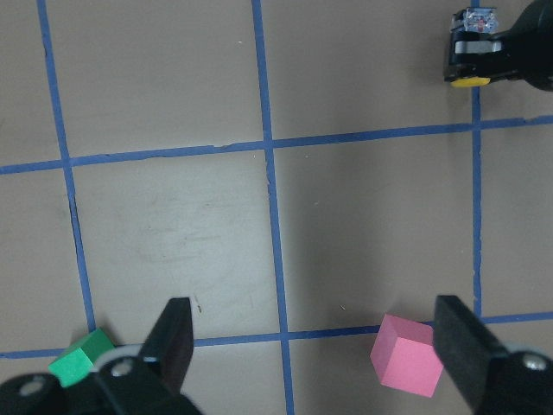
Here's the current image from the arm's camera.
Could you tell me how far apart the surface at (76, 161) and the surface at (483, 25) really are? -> Around 46.5 cm.
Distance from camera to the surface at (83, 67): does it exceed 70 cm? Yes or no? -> No.
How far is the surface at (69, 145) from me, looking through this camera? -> Around 46.8 cm.
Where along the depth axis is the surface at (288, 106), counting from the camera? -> Around 46.0 cm.
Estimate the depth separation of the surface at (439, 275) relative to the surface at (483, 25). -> Around 8.4 cm.
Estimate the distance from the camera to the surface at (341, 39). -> Around 44.8 cm.
